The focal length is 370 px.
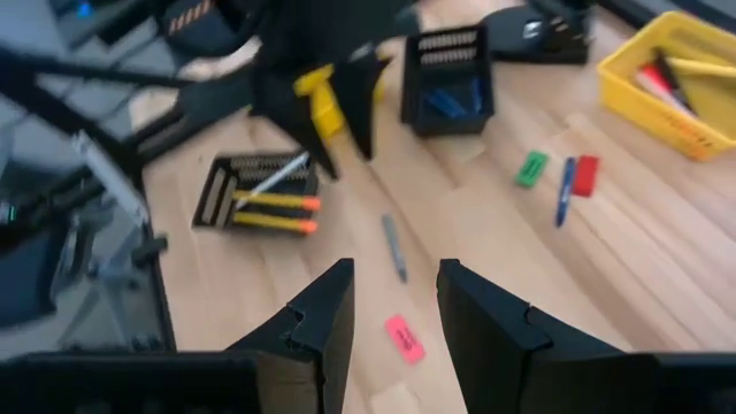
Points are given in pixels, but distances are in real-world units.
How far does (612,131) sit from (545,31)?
6.27 inches

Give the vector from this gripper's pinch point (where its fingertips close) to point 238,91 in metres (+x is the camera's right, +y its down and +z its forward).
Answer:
(-0.083, -0.086, 0.104)

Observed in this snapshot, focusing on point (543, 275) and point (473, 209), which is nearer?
point (543, 275)

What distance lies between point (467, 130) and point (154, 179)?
19.76 inches

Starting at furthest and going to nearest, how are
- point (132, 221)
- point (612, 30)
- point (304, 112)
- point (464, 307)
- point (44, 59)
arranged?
point (132, 221), point (612, 30), point (44, 59), point (304, 112), point (464, 307)

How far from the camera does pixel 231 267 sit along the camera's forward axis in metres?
0.50

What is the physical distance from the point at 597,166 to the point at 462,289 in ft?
1.38

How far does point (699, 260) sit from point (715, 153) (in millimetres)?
108

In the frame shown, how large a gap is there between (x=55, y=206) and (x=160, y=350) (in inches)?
14.29

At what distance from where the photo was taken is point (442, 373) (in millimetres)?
376

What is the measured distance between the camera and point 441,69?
540 mm

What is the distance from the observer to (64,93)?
50.4cm

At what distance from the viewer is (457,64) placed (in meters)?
0.54

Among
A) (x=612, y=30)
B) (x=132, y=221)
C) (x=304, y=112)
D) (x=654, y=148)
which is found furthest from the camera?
(x=132, y=221)

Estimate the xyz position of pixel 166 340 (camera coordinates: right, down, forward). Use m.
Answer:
(-0.256, 0.170, 0.478)

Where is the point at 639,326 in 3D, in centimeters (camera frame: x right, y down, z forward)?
(26.0, 11.0, 34.8)

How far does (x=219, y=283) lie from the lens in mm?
494

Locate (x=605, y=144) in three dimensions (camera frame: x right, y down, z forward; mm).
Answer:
(282, -76, 433)

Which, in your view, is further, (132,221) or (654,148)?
(132,221)

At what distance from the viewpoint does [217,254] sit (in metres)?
0.51

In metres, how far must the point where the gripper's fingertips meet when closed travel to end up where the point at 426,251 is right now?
0.33

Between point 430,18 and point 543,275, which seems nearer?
point 543,275

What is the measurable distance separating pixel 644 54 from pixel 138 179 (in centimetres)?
75.0

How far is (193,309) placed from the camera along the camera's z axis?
1.600 ft

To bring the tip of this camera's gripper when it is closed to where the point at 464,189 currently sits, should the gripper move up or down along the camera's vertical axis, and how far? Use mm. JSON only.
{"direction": "up", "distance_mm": 44}

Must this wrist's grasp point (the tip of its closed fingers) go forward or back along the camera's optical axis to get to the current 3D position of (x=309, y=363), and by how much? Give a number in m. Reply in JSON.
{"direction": "back", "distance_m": 0.056}

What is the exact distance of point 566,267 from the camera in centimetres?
38.8
